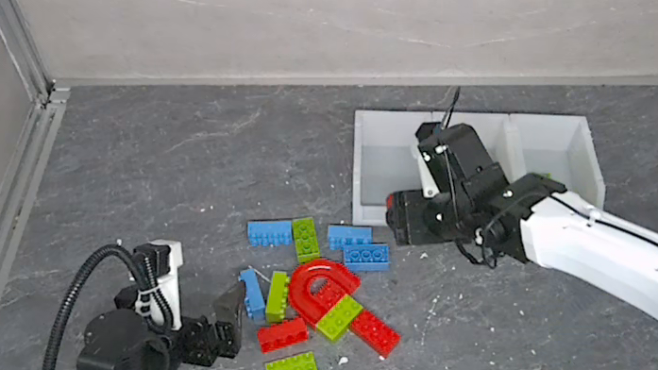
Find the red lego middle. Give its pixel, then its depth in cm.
(381, 337), 91.5 cm
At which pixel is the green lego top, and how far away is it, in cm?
(305, 230), 101.7 cm
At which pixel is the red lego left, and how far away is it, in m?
(288, 331), 0.919 m
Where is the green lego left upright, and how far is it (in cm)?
(278, 299), 93.8 cm
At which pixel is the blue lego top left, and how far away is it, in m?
(263, 232), 1.006 m
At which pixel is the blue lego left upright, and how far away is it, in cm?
(256, 303), 93.2 cm
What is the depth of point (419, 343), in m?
0.929
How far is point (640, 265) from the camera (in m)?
0.543
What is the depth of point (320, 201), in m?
1.075
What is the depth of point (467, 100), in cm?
121.5
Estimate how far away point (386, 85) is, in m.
1.232
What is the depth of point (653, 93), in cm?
123.0
